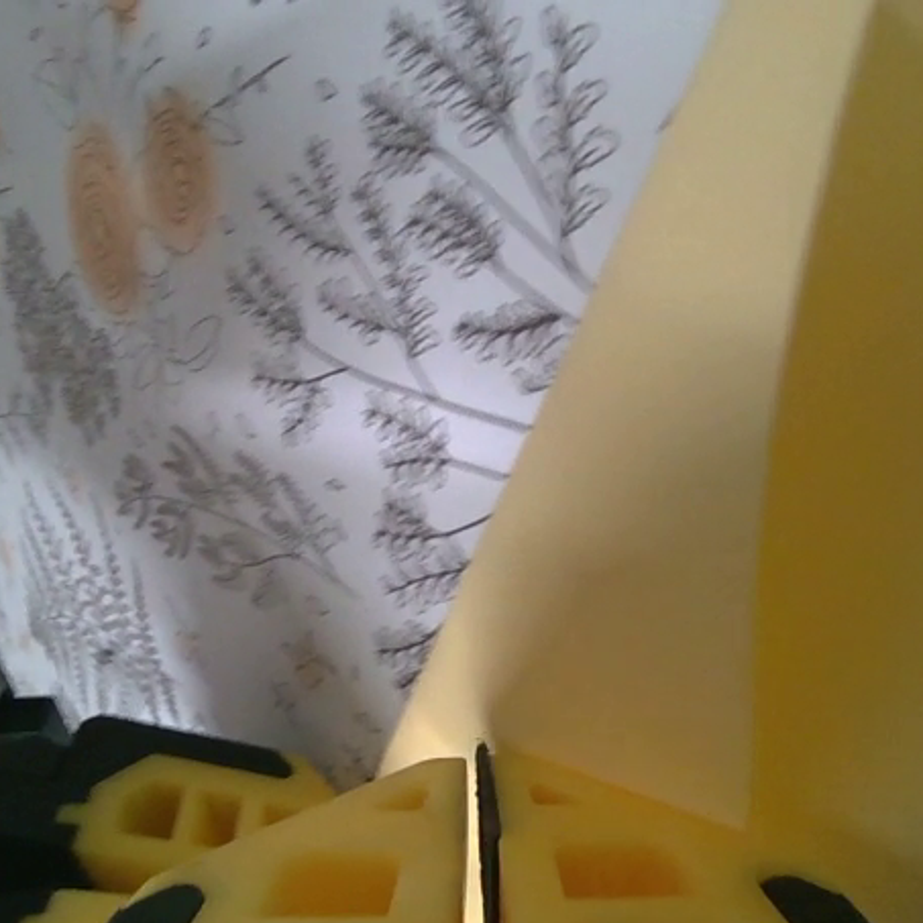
Work out where to send the fingers, relative to themselves, to reach the paper at (x=789, y=508). No need to be exact.

2 cm to the right, 4 cm up, 2 cm back

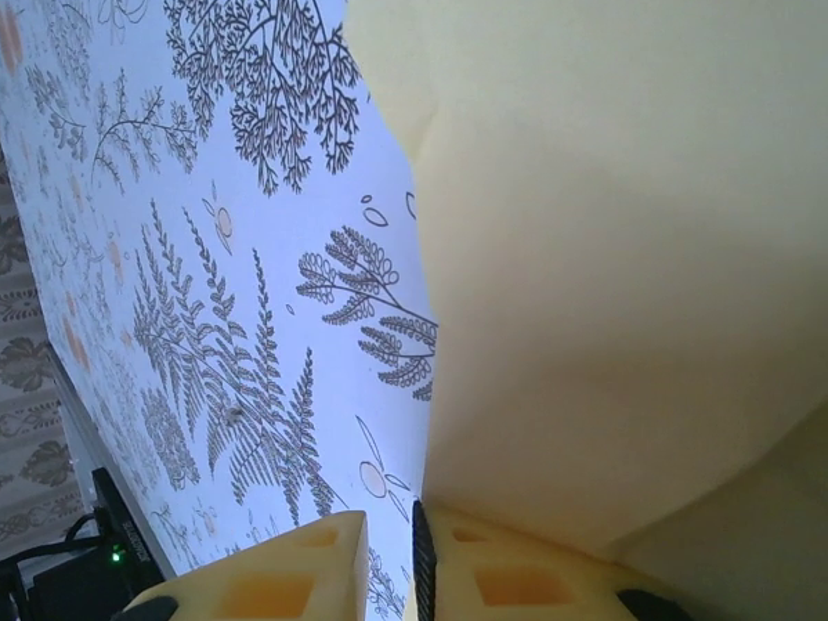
Work out where to send the fingers, relative to themselves, to reach the sheet at (x=635, y=271). No need to be exact.

2 cm to the right, 5 cm up, 2 cm back

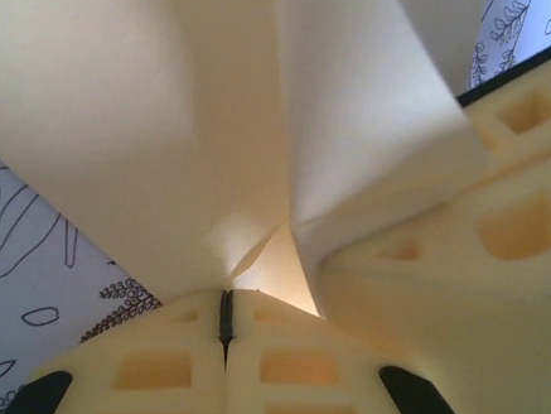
Work out where to send the fingers, relative to themselves, to reach the pale paper at (x=121, y=20). No need to be exact.

2 cm to the left, 6 cm up, 0 cm forward

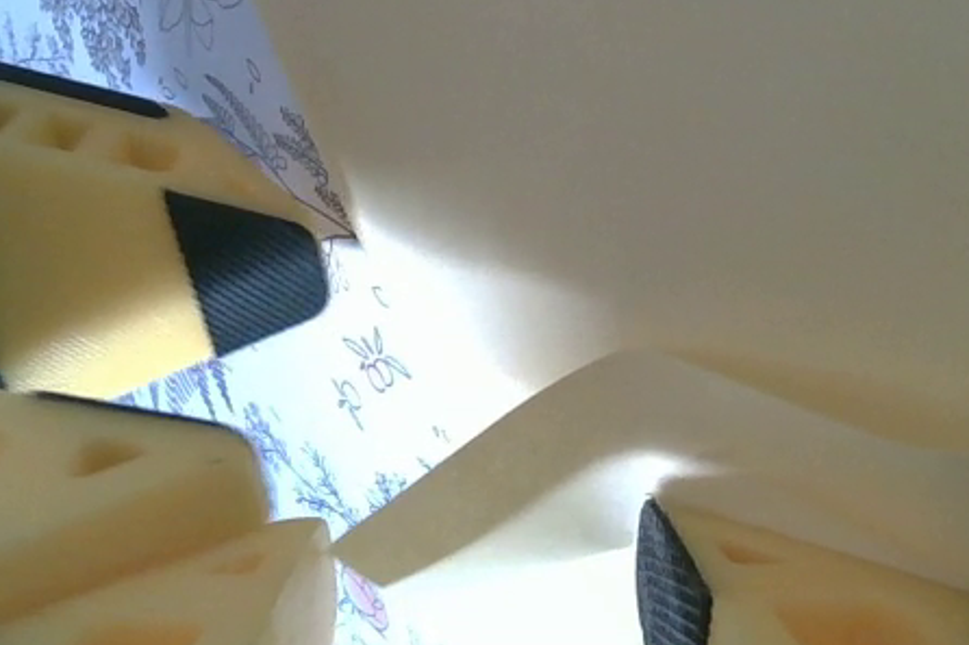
Work out where to send the fingers, relative to themselves, to reach the paper at (x=652, y=35). No need to be exact.

1 cm to the right, 6 cm up, 1 cm forward

